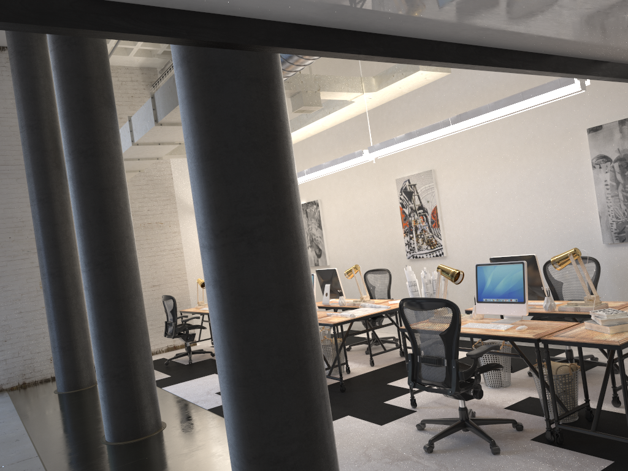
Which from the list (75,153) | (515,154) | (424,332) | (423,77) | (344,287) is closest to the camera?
(424,332)

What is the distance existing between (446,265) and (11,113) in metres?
7.20

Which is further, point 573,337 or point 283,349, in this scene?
point 573,337

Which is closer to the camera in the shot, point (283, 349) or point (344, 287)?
point (283, 349)

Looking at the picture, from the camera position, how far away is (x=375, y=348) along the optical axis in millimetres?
7553

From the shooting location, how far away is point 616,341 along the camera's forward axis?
3276 mm

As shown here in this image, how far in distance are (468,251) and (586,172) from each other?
1836mm

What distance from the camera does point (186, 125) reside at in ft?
8.43

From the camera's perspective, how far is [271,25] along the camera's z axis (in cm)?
170

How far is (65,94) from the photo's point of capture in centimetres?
505

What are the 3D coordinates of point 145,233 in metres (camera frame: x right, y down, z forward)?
(-3.02, -0.18, 9.76)

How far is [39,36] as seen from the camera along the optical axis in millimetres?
7765

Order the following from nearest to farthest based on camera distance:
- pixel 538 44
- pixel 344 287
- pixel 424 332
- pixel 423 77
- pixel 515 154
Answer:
pixel 538 44
pixel 424 332
pixel 423 77
pixel 515 154
pixel 344 287

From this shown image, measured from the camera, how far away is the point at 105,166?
5099 millimetres

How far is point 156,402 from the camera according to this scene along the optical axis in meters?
5.27

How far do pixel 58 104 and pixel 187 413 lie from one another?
3.32m

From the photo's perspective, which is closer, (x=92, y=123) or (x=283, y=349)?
(x=283, y=349)

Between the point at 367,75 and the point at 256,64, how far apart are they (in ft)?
20.0

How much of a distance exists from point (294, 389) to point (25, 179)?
313 inches

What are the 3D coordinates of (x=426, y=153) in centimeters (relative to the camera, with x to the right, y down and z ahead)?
(154, -124, 744)

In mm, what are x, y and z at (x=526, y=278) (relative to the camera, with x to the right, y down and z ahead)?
(1625, 266, 4159)

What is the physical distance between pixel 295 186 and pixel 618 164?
409 cm

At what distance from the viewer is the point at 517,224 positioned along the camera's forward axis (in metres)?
6.38
